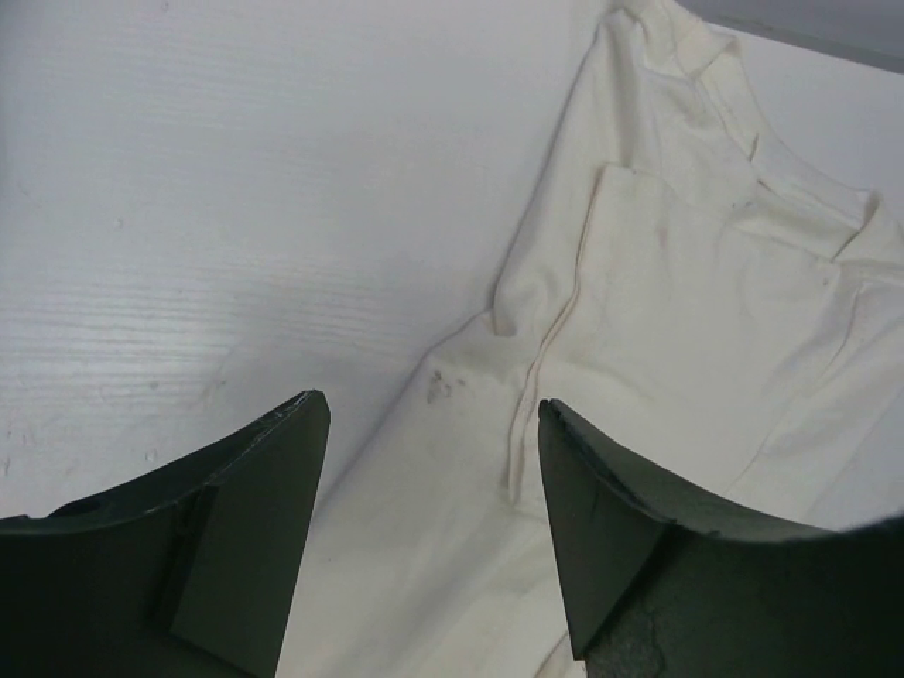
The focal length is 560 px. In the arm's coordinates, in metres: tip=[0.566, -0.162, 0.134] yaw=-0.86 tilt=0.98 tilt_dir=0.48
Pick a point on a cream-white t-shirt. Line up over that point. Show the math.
Cream-white t-shirt: pixel (678, 326)
Going straight down, the gripper lands at: (362, 395)
Error right in the picture ≈ 0.176 m
Error up in the picture ≈ 0.037 m
Picture right, in the arm's axes = (cos(yaw), sin(yaw)) = (cos(-0.86), sin(-0.86)) = (0.652, -0.758)
Picture up, in the arm's axes = (-sin(yaw), cos(yaw)) = (0.758, 0.652)
Move = error right · picture right + error up · picture up = 0.176 · (0.652, -0.758) + 0.037 · (0.758, 0.652) = (0.143, -0.109) m
New position = tip + move = (0.566, -0.162) + (0.143, -0.109) = (0.709, -0.271) m
Length of the move = √(0.143² + (-0.109)²) = 0.180 m
Lined up before the move (within 0.02 m)? 0.180 ≥ 0.02, so no
